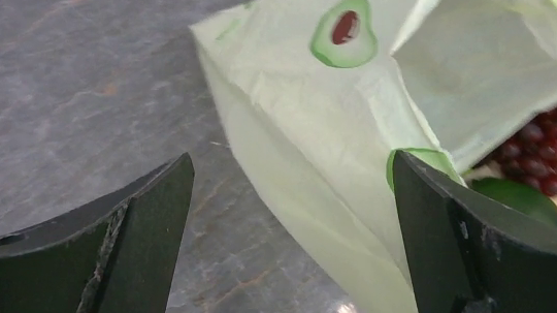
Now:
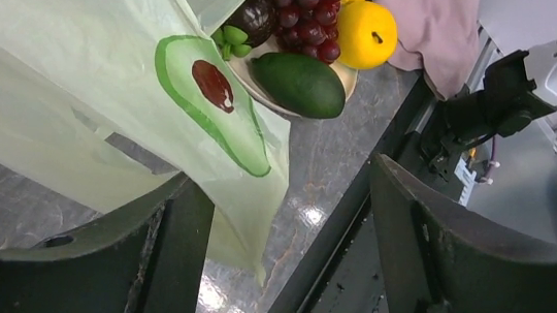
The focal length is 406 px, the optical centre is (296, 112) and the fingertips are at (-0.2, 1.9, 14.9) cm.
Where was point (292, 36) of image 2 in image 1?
[513, 165]
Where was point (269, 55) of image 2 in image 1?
[489, 179]
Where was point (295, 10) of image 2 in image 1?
[518, 143]
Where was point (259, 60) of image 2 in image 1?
[478, 181]
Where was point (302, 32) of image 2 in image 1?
[524, 163]
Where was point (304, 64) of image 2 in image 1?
[520, 192]
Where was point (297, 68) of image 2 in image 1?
[512, 194]
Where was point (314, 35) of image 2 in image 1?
[534, 167]
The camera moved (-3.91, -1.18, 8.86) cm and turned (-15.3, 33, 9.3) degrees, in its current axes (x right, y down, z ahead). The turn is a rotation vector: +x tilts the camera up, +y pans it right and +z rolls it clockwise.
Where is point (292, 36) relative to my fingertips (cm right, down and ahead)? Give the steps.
In image 1: (513, 165)
Lens distortion: small, but the shift is too small to rely on once the turn is undone
Estimated depth: about 39.9 cm
Right of the camera = (x - centre x) * depth / focal length = (292 - 296) * 39.9 / 406 = -0.4 cm
Down from the camera = (y - centre y) * depth / focal length = (36 - 112) * 39.9 / 406 = -7.5 cm
From the fingertips = (right, down, depth) - fingertips = (-0.4, -7.5, 39.9) - (-0.2, 1.9, 14.9) = (-0.2, -9.4, 25.0) cm
Would closing now pinch that exact spot? no
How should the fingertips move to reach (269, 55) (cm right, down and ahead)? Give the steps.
In image 1: (489, 179)
Lens distortion: small, but the shift is too small to rely on once the turn is undone
Estimated depth: about 39.7 cm
Right of the camera = (x - centre x) * depth / focal length = (269 - 296) * 39.7 / 406 = -2.6 cm
Down from the camera = (y - centre y) * depth / focal length = (55 - 112) * 39.7 / 406 = -5.6 cm
From the fingertips = (right, down, depth) - fingertips = (-2.6, -5.6, 39.7) - (-0.2, 1.9, 14.9) = (-2.4, -7.5, 24.8) cm
Would closing now pinch that exact spot? no
